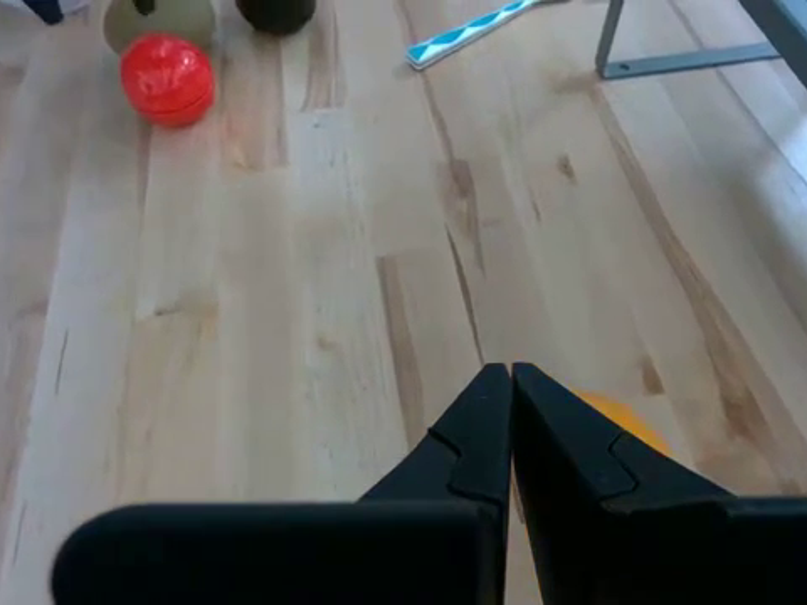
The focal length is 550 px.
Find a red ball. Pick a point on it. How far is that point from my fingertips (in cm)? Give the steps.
Where the fingertips would meet: at (521, 393), depth ~ 10.9 cm
Red ball: at (165, 69), depth ~ 33.3 cm
Forward = object depth - fingertip depth = 33.3 - 10.9 = 22.4 cm
Right of the fingertips ~ -19.6 cm
Down from the fingertips ~ -15.9 cm
Total distance = sqrt(forward**2 + right**2 + down**2) = sqrt(22.4**2 + (-19.6)**2 + (-15.9)**2) = 33.7 cm
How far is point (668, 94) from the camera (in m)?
0.384
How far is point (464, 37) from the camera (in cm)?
39.9
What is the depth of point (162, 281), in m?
0.302
